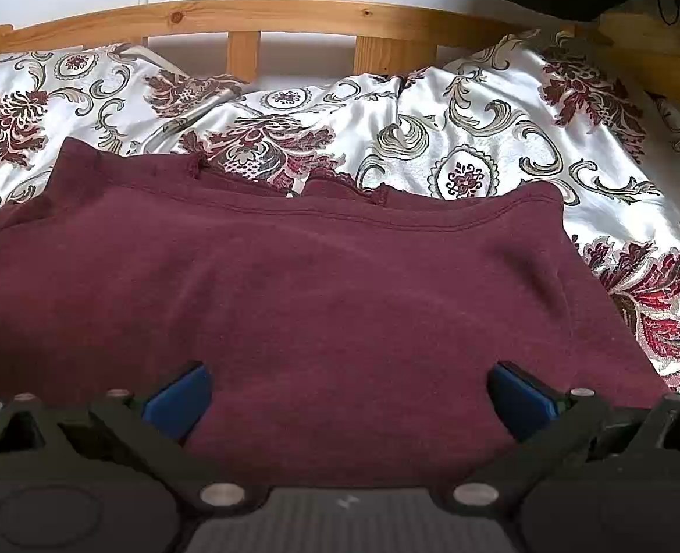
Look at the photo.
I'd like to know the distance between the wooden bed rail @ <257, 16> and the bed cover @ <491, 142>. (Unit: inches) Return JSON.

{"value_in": 15.8}

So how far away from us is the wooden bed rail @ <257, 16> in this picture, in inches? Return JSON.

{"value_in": 21.0}

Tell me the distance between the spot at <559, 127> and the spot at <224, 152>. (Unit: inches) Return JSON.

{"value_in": 12.4}

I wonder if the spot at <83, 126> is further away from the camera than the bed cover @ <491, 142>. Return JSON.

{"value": true}

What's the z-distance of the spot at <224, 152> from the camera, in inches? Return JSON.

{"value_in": 14.9}

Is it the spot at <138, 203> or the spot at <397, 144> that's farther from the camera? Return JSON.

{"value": "spot at <397, 144>"}

